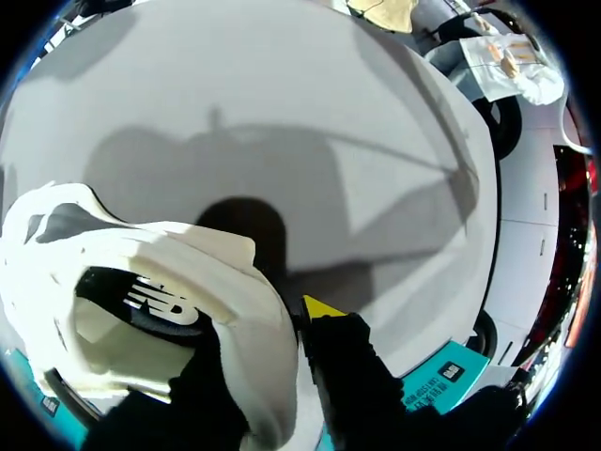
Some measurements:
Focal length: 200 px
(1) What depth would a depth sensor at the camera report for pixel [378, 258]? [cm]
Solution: 19.2 centimetres.
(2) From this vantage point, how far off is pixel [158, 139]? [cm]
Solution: 11.7 centimetres.
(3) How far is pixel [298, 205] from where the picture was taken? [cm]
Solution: 15.9 centimetres.
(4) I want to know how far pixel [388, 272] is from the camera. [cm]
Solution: 19.9 centimetres.
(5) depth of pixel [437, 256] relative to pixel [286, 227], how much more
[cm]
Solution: 7.8 centimetres.
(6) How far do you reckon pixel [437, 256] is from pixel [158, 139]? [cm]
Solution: 35.4 centimetres.
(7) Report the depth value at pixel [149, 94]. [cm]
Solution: 10.7 centimetres.
